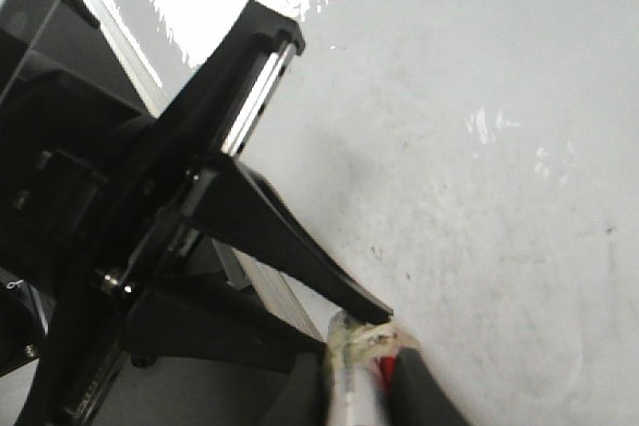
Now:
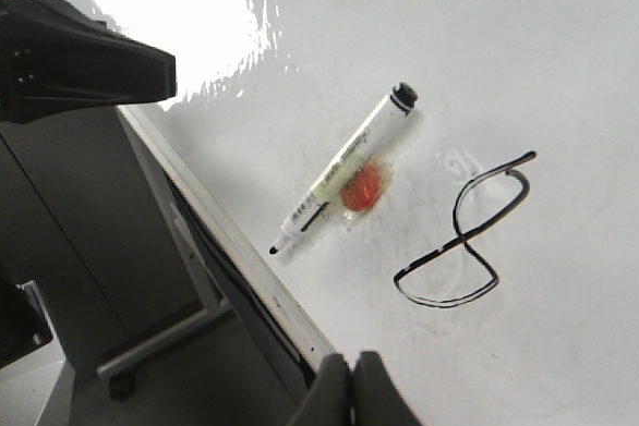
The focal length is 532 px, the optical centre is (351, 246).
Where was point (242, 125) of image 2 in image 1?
[273, 117]
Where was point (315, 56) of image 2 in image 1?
[373, 33]
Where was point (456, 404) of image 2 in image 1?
out of view
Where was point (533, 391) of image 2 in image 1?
out of view
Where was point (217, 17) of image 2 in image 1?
out of view
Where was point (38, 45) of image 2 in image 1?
moved
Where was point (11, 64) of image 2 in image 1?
moved
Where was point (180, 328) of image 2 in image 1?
hidden
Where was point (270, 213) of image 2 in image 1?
hidden
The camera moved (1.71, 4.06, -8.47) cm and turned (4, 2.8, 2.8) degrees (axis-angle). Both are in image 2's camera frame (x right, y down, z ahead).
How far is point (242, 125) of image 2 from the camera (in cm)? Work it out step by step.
Same point in image 1: (273, 117)
Lens distortion: small
Without the rotation = (273, 117) rotated by (-4, -2.8, -2.8) degrees = (242, 159)
Parallax in y = 159 - 125 = 34 px
Pixels from centre = 159 - 246 = -87 px
Depth = (focal length * move down - pixels from centre * move ahead) / parallax = (532 * 4.06 - (-87) * (-8.47)) / 34 = (2159.92 - 736.89) / 34 = 1423.03 / 34 = 41.9 cm
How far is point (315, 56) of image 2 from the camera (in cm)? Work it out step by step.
Same point in image 1: (373, 33)
Lens distortion: small
Without the rotation = (373, 33) rotated by (-4, -2.8, -2.8) degrees = (337, 75)
Parallax in x = 337 - 315 = 22 px
Pixels from centre = 337 - 351 = -14 px
Depth = (focal length * move right - pixels from centre * move ahead) / parallax = (532 * 1.71 - (-14) * (-8.47)) / 22 = (909.72 - 118.58) / 22 = 791.14 / 22 = 36.0 cm
